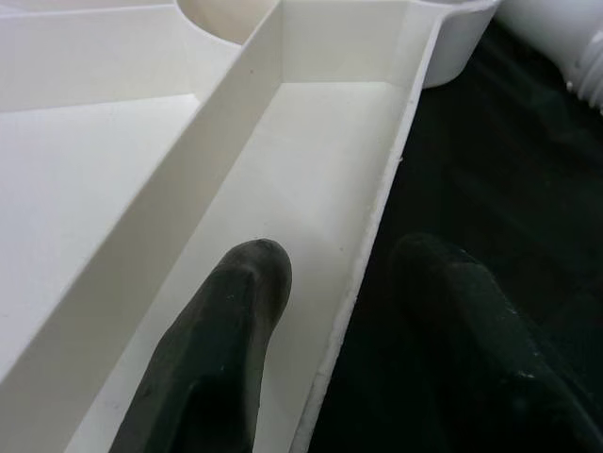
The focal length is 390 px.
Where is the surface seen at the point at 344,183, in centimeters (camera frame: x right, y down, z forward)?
(1.6, -1.8, 15.9)

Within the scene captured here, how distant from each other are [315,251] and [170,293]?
0.05m

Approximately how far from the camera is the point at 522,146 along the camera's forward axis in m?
0.18

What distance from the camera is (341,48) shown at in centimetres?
18.2

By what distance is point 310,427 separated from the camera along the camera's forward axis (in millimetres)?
69

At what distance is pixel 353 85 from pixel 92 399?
170 mm

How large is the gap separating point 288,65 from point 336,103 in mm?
31

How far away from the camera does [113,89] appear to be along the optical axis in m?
0.19

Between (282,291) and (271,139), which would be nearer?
(282,291)

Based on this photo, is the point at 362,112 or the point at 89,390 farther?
the point at 362,112

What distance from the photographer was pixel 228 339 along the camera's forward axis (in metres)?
0.06

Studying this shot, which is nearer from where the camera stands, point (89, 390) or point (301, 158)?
point (89, 390)

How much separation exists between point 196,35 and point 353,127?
83 millimetres

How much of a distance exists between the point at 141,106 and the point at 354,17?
0.366 feet

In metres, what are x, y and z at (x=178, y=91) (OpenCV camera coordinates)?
(-0.064, -0.069, 0.193)

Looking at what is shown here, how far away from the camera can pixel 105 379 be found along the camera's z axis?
11.3cm

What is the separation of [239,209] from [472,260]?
100 millimetres

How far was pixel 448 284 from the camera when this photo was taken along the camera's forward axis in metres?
0.07

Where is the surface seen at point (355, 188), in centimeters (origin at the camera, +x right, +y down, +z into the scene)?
(2.0, -1.6, 15.6)

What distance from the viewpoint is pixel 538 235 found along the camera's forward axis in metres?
0.15

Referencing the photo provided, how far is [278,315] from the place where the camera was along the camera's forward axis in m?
0.09
